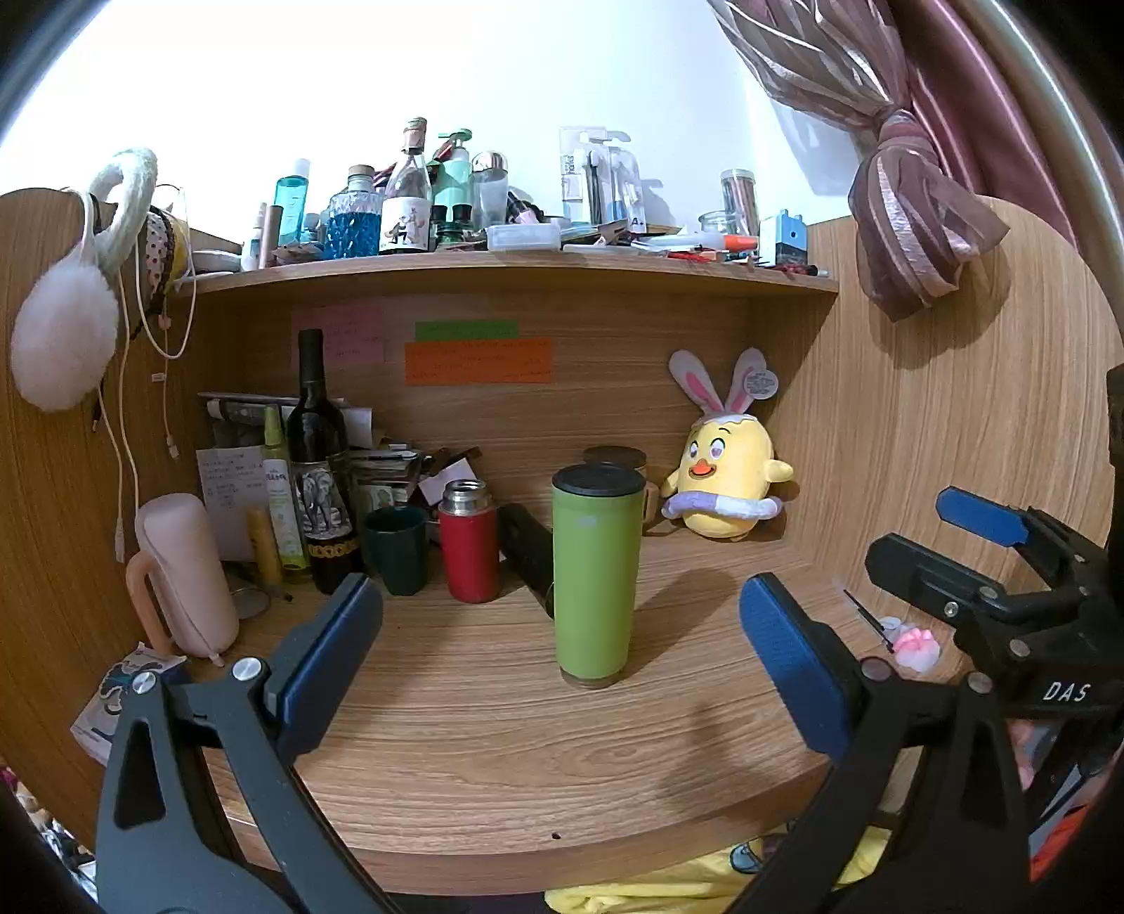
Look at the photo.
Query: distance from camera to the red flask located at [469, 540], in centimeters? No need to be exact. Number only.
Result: 43
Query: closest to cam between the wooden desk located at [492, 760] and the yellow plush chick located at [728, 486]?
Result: wooden desk
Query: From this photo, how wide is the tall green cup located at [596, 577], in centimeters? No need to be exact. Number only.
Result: 6
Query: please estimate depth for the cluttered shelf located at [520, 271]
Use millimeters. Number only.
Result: 394
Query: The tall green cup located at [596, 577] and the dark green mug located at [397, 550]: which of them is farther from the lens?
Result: dark green mug
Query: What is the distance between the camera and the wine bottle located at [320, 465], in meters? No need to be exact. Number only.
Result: 0.40
